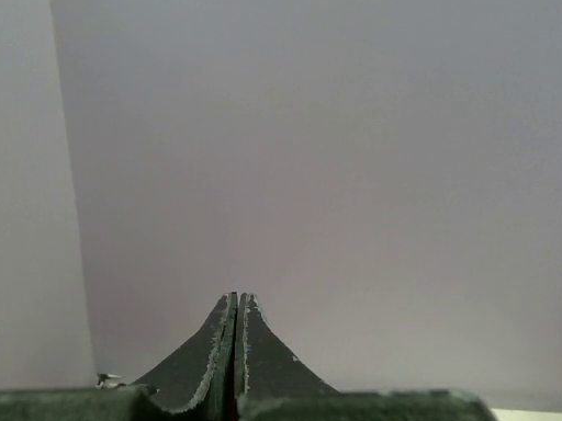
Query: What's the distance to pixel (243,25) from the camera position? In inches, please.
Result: Close to 24.0 inches.
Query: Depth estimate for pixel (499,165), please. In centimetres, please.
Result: About 69.5 centimetres.
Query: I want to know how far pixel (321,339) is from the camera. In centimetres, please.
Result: Its depth is about 83.0 centimetres.
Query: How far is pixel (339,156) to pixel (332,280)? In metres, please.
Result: Best guess: 0.231 metres.
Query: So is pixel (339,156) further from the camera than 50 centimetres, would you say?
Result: Yes.
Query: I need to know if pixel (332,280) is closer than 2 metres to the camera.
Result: Yes.
